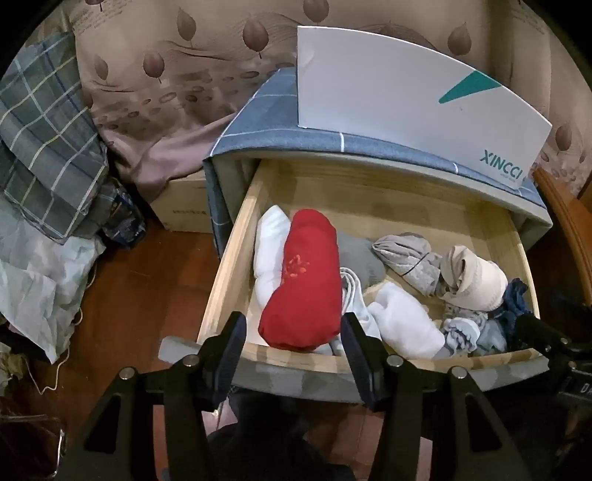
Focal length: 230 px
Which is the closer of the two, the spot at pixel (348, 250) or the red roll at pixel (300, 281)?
the red roll at pixel (300, 281)

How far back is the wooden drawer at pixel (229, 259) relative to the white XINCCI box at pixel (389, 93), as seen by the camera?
about 68 mm

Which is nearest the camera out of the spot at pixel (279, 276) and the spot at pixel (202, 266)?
the spot at pixel (279, 276)

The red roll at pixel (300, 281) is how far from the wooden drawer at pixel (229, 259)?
about 84 mm

